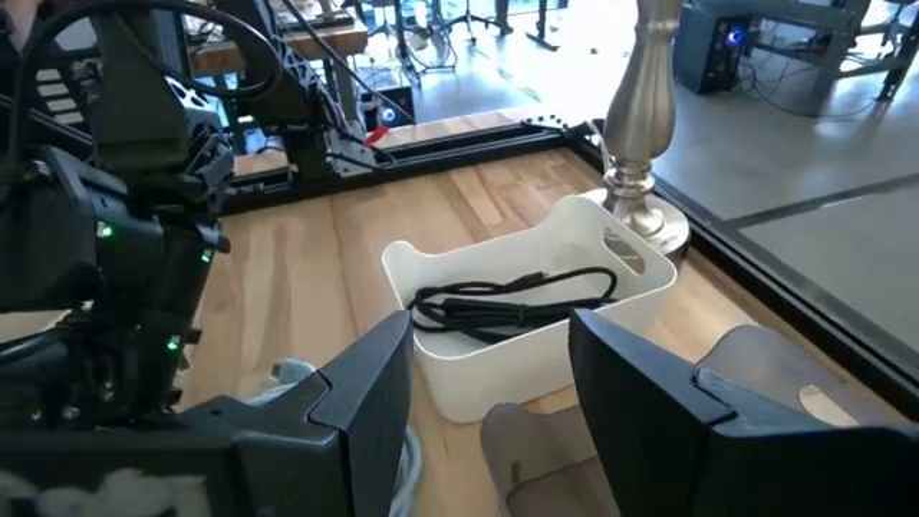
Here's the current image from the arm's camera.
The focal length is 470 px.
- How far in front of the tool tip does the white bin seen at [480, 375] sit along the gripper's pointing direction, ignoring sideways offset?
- The white bin: 16 cm.
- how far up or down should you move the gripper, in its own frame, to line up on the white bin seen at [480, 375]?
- Move 12 cm down.
